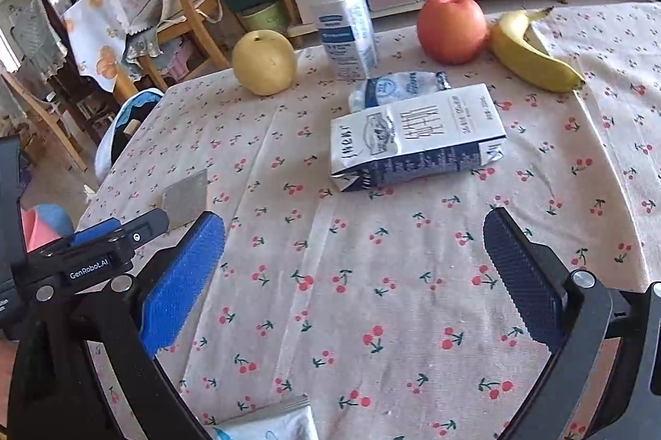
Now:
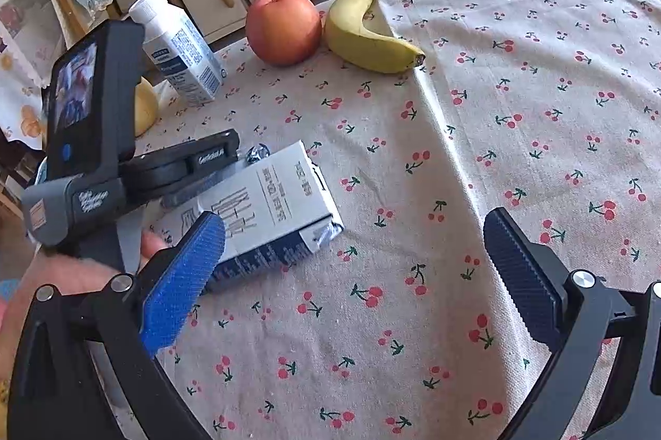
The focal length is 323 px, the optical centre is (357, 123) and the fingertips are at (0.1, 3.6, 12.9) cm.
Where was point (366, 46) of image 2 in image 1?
[536, 63]
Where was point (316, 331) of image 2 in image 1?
[489, 302]
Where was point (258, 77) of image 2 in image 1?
[419, 67]
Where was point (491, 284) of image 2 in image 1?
[640, 267]
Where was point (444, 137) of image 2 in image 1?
[603, 150]
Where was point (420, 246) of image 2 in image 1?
[584, 233]
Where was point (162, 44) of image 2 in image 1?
[338, 10]
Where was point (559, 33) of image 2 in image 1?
out of view
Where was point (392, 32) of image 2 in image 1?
[551, 57]
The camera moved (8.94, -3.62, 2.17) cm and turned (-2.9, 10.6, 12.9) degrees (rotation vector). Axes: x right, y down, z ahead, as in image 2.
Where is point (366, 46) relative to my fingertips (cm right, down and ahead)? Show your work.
Same point in image 1: (536, 63)
Lens distortion: too large to triangulate
Depth by eye ≈ 25.3 cm
Right of the camera ≈ 0.8 cm
Down from the camera ≈ -6.2 cm
From the fingertips = (right, down, depth) − fingertips = (0.8, -6.2, 25.3) − (0.1, 3.6, 12.9) = (0.7, -9.8, 12.4) cm
Between the fingers? no
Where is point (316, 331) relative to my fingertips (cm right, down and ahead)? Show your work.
Same point in image 1: (489, 302)
Lens distortion: too large to triangulate
Depth by eye ≈ 15.1 cm
Right of the camera ≈ -2.3 cm
Down from the camera ≈ 11.5 cm
From the fingertips = (right, down, depth) − fingertips = (-2.3, 11.5, 15.1) − (0.1, 3.6, 12.9) = (-2.4, 7.9, 2.2) cm
Between the fingers? no
